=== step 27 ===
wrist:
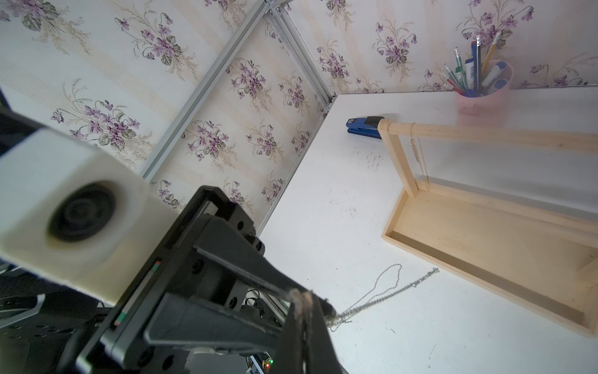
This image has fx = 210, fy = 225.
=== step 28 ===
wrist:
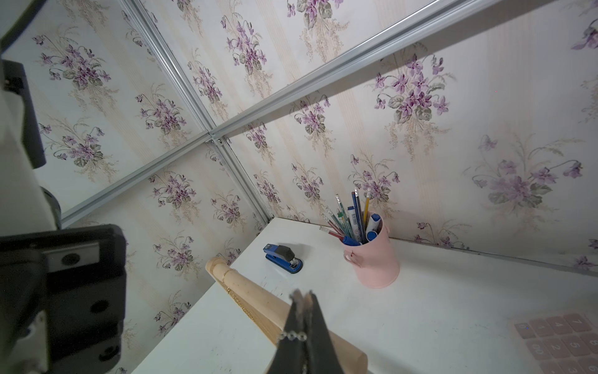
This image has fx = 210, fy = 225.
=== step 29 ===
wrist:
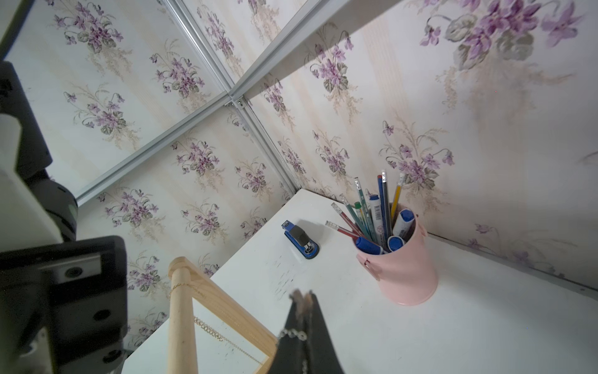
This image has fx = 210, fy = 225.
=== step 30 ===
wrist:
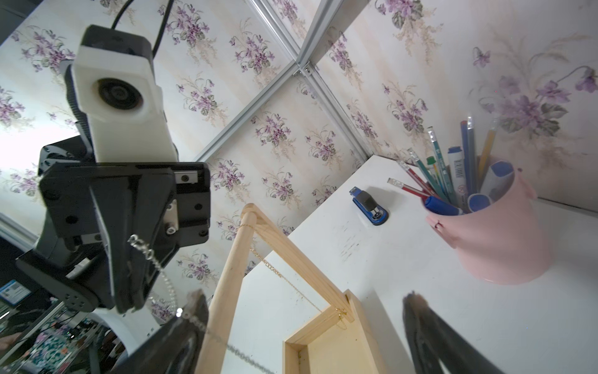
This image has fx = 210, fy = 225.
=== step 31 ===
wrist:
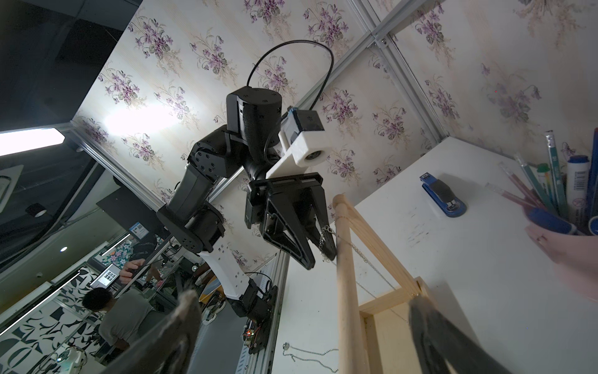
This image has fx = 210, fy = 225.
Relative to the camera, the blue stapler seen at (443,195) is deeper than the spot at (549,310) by 18.5 cm.
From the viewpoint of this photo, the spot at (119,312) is 198.3 cm away.
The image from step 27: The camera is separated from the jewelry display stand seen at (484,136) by 25.6 cm.
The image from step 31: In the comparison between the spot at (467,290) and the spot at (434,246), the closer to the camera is the spot at (467,290).
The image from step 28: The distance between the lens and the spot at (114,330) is 10.9 cm.
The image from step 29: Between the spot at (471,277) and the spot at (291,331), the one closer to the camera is the spot at (291,331).
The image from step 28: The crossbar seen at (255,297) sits 20.6 cm from the camera.
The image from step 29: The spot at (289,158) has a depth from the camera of 73.7 cm.
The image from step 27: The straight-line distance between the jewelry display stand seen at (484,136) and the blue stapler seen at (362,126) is 42.1 cm.
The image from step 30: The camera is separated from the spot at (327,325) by 36.0 cm.
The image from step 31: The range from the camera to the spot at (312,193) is 25.7 cm.
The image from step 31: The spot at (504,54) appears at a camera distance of 35.2 cm.
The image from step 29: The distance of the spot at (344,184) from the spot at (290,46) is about 32.4 cm.
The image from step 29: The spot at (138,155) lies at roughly 57.8 cm from the camera.
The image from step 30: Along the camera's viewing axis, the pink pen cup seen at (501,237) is 21.4 cm out.
